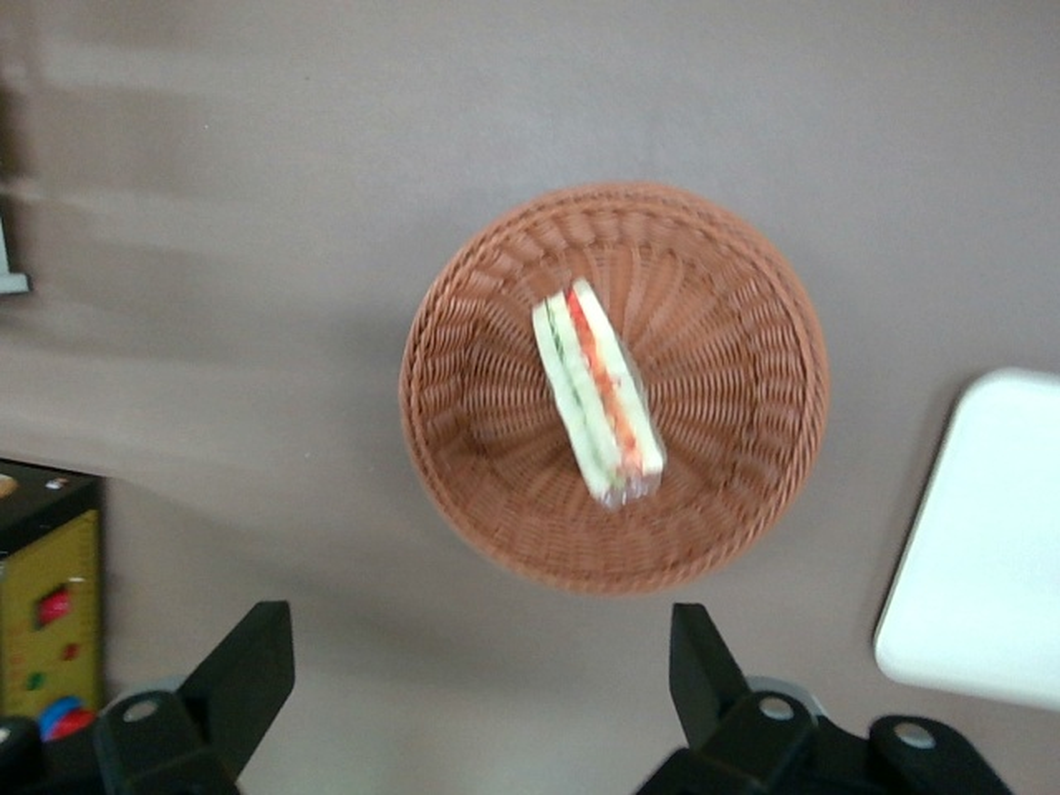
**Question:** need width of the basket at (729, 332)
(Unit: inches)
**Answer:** About 11.4 inches across.

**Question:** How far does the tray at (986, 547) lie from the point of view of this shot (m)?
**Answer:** Maybe 0.514 metres.

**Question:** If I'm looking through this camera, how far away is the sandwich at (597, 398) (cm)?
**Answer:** Approximately 39.8 centimetres.

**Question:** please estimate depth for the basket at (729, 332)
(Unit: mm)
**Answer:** Close to 468 millimetres.

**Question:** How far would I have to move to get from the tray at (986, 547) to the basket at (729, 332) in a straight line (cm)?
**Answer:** 28.2 centimetres or so.

